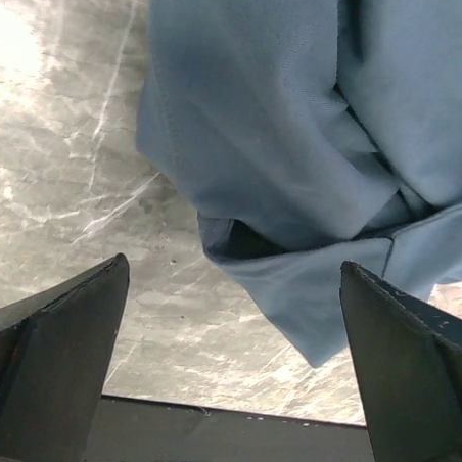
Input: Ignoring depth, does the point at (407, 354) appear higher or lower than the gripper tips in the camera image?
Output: lower
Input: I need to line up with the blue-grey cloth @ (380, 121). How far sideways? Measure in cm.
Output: right by 5.8 cm
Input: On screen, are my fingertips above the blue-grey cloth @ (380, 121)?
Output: no
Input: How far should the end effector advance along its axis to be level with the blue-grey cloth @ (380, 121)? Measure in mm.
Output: 52 mm
